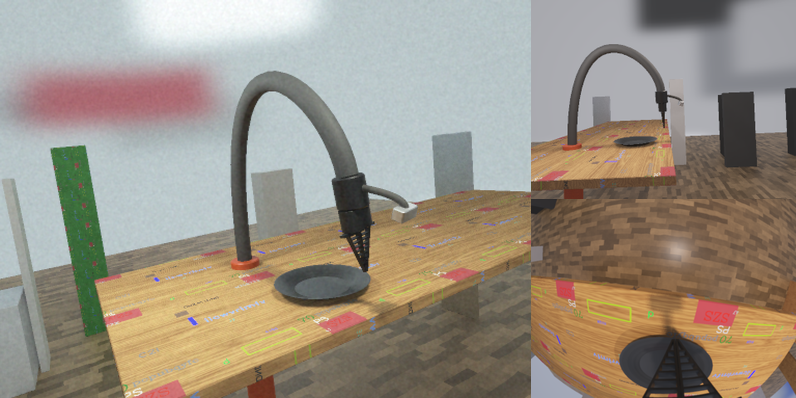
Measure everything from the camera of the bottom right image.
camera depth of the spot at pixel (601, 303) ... 223 millimeters
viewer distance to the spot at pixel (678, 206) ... 746 millimeters
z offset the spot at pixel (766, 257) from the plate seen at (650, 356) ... 522 millimeters
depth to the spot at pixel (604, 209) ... 787 millimeters
